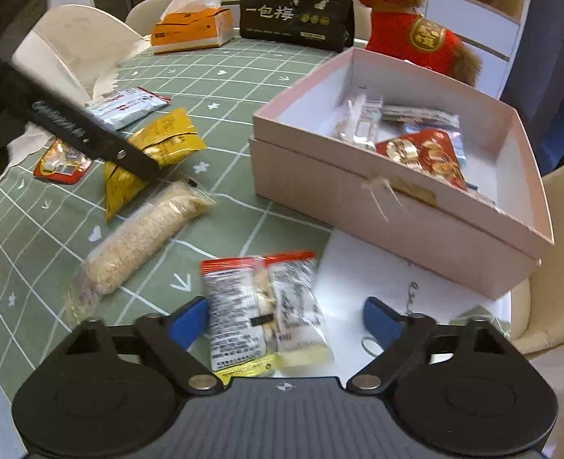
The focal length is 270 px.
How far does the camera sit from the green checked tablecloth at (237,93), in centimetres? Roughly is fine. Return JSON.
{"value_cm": 32}
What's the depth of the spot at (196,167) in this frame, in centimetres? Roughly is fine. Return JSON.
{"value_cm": 23}
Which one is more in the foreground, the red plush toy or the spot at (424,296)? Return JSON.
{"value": "spot at (424,296)"}
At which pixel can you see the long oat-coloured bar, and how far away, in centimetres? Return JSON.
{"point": [144, 232], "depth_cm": 17}
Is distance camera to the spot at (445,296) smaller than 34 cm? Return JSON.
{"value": true}
